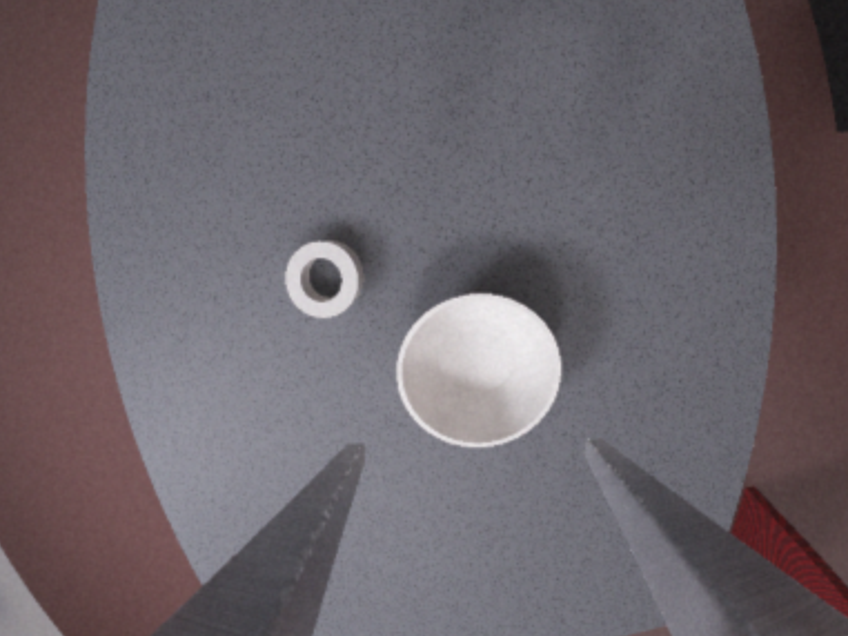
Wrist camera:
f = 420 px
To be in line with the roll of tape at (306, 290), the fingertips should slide 11 centimeters left.
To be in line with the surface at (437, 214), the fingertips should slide 2 centimeters left.
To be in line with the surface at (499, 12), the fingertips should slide 3 centimeters right.
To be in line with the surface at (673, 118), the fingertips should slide 16 centimeters right.
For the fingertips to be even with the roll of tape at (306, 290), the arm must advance 15 centimeters.
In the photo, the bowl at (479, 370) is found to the right of the gripper.
